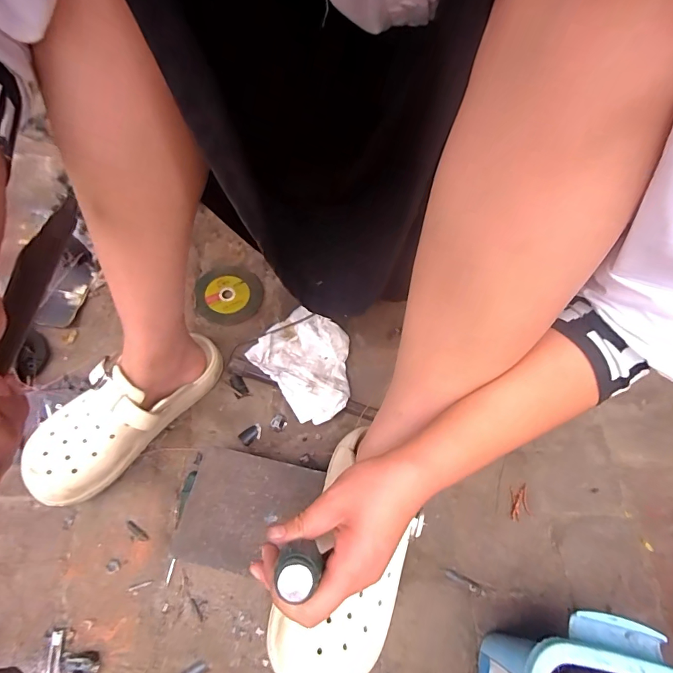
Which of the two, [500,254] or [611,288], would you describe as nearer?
[500,254]

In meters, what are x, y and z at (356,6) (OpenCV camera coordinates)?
(0.013, -0.211, 0.256)

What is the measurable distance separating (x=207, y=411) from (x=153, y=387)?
0.326 feet

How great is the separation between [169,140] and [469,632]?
1.897ft

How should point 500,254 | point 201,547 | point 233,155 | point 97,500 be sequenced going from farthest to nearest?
point 97,500
point 201,547
point 233,155
point 500,254

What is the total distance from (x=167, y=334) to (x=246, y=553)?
24.8cm

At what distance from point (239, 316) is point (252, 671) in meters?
0.430

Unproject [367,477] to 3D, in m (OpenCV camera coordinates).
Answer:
(0.022, 0.101, 0.286)

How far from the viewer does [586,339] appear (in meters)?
0.270

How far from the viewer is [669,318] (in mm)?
234

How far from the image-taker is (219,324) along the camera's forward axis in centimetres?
59.7

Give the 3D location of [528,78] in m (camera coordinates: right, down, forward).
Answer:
(0.085, -0.114, 0.177)

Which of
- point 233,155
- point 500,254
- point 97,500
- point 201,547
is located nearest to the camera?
point 500,254

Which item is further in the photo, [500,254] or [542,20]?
[500,254]

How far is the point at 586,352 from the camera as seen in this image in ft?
0.880

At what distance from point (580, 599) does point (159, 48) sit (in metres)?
0.668

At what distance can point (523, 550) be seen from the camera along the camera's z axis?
497mm

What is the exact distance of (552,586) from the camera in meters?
0.484

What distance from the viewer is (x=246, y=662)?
0.425m

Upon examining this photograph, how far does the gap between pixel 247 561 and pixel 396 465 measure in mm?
234

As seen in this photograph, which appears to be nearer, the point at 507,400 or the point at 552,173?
the point at 552,173

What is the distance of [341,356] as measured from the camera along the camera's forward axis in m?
0.579

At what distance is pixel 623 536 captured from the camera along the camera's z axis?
1.659 feet
